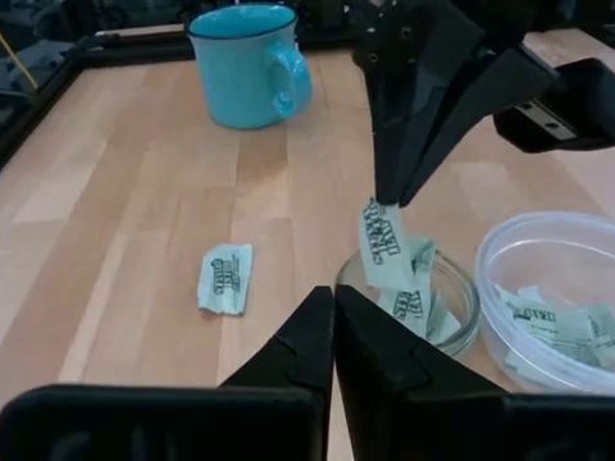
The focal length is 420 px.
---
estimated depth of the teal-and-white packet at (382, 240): 19 centimetres
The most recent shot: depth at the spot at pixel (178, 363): 24 centimetres
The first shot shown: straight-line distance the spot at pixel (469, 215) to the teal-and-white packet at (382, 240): 16 centimetres
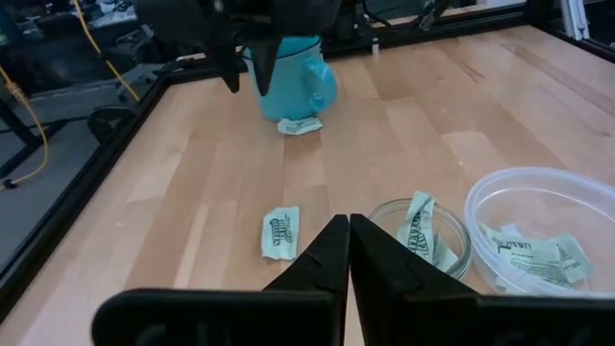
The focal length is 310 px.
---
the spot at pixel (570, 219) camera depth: 26 centimetres
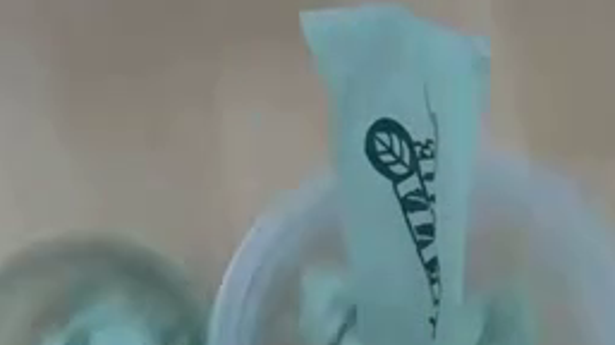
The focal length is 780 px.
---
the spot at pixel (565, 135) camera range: 25 centimetres
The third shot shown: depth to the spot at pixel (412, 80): 11 centimetres
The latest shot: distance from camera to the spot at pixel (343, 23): 12 centimetres
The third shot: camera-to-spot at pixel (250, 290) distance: 19 centimetres
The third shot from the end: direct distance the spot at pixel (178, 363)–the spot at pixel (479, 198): 26 centimetres
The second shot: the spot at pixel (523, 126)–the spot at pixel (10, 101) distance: 305 centimetres
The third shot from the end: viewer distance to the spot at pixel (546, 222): 24 centimetres
